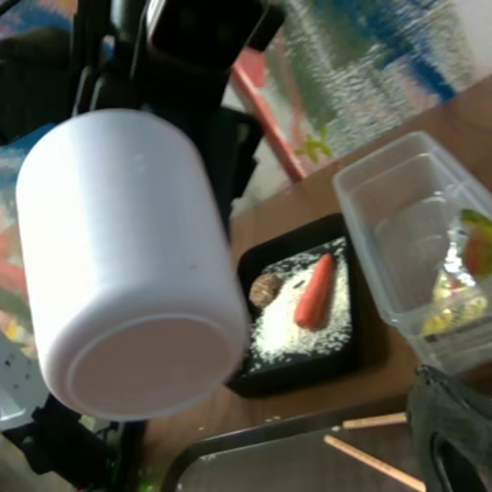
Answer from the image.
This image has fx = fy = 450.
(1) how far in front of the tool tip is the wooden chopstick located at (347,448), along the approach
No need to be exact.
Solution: approx. 0.23 m
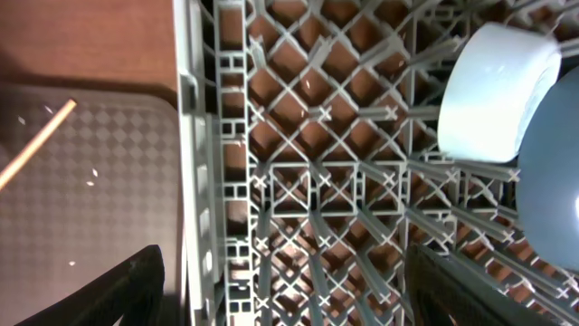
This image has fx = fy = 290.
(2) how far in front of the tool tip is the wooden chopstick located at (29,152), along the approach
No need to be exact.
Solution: approx. 0.22 m
